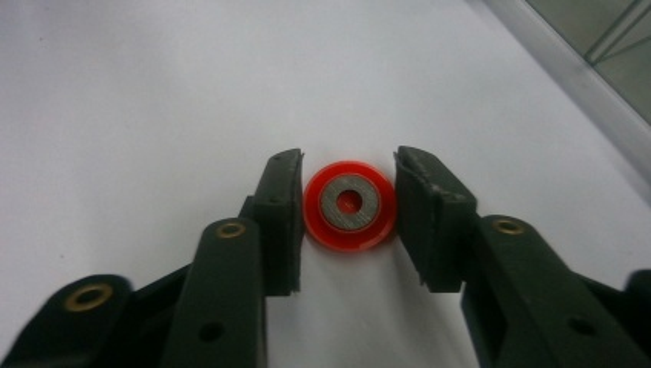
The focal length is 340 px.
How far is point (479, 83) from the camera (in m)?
0.121
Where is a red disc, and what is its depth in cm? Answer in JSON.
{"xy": [343, 238], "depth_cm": 10.0}
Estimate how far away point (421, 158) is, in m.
0.089
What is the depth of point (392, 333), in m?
0.095
